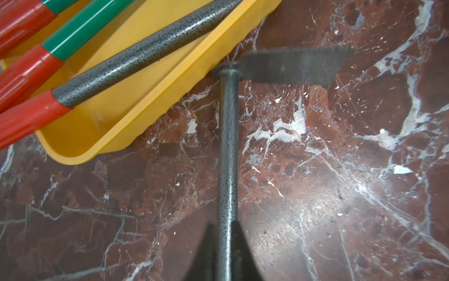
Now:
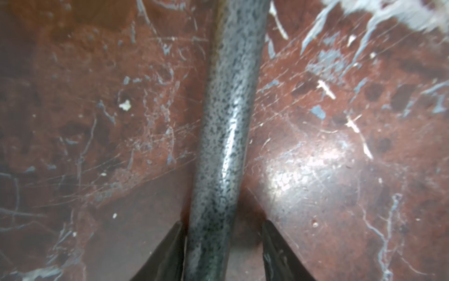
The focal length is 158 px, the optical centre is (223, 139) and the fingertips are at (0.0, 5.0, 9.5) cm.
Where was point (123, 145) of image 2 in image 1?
[177, 200]
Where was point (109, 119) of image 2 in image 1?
[171, 190]
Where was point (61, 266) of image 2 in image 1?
[152, 260]
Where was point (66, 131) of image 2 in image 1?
[155, 196]
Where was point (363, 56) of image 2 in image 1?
[268, 154]
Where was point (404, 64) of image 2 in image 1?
[286, 155]
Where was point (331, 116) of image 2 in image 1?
[260, 180]
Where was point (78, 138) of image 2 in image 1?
[160, 199]
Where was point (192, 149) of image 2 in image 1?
[204, 200]
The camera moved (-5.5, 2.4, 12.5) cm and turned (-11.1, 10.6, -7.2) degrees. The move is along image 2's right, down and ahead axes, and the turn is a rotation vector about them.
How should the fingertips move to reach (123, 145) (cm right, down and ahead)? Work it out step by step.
Match in image 1: (177, 200)
Lens distortion: small, but non-square pixels can throw off triangulation
Estimated depth ≈ 9.2 cm
Right of the camera = (x − centre x) × depth ÷ focal length = (123 − 223) × 9.2 ÷ 158 = -5.8 cm
Down from the camera = (y − centre y) × depth ÷ focal length = (145 − 139) × 9.2 ÷ 158 = 0.3 cm
Offset = (right, down, depth) − fingertips = (-5.8, 0.3, 9.2) − (0.0, 5.0, 9.5) = (-5.8, -4.7, -0.3) cm
Is that point where the fingertips would close? no
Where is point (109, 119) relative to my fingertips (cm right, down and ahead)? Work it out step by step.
Match in image 1: (171, 190)
Lens distortion: small, but non-square pixels can throw off triangulation
Estimated depth ≈ 9.0 cm
Right of the camera = (x − centre x) × depth ÷ focal length = (109 − 223) × 9.0 ÷ 158 = -6.5 cm
Down from the camera = (y − centre y) × depth ÷ focal length = (119 − 139) × 9.0 ÷ 158 = -1.1 cm
Offset = (right, down, depth) − fingertips = (-6.5, -1.1, 9.0) − (0.0, 5.0, 9.5) = (-6.5, -6.1, -0.5) cm
Is that point where the fingertips would close? no
